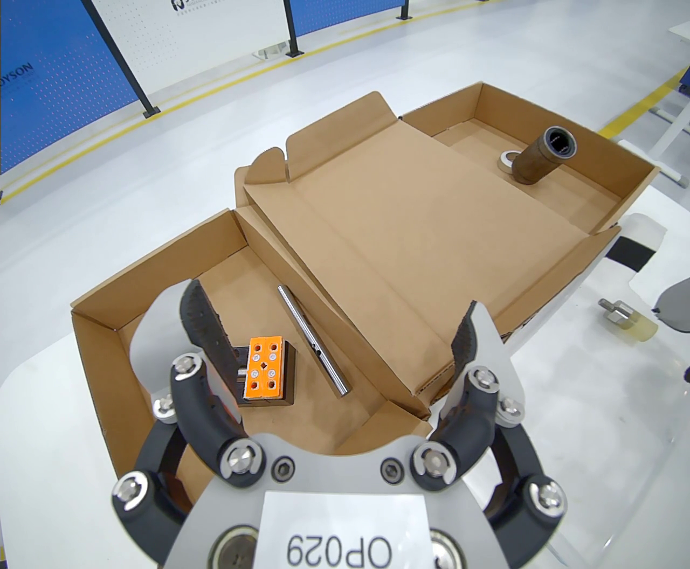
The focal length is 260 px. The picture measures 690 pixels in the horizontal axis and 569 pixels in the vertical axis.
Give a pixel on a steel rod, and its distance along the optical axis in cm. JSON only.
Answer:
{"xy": [312, 340], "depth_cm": 28.7}

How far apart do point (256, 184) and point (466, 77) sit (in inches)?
104.80

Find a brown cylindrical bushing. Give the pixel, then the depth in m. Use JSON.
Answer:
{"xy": [545, 153], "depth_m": 0.338}

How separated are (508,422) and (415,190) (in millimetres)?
302

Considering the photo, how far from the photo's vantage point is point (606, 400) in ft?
0.791

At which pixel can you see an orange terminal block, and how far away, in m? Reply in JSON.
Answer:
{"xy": [263, 368], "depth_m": 0.237}

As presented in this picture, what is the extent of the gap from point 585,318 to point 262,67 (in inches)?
127.96

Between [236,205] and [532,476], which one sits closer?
[532,476]

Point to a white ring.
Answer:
(506, 159)

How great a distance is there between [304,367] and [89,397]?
0.868ft

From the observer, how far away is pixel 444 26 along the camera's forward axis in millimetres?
2687

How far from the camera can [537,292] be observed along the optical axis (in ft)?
0.733

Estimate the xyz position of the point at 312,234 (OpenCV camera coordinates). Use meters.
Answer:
(-0.025, -0.062, 0.296)

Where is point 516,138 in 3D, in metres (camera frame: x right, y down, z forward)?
(0.337, -0.281, 0.460)

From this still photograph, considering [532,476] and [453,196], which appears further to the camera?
[453,196]

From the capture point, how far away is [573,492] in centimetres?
20.7

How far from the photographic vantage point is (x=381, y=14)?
2.822 meters

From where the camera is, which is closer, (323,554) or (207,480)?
(323,554)

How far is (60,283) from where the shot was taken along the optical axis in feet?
4.225

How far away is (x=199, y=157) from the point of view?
1.730 meters

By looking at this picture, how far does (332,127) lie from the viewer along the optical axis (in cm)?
35.6
